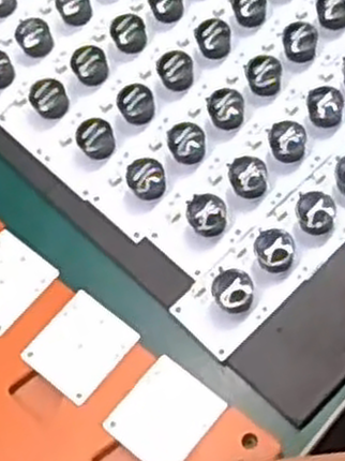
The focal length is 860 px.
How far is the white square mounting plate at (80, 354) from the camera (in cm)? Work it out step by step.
Opposite edges: (110, 311), (48, 382)
True size ~ 5.0 cm
Size in the image = sqrt((110 - 48)**2 + (382 - 311)**2) = 94 px
Depth = focal length * true size / size in the image = 860 * 5.0 / 94 = 45.7 cm
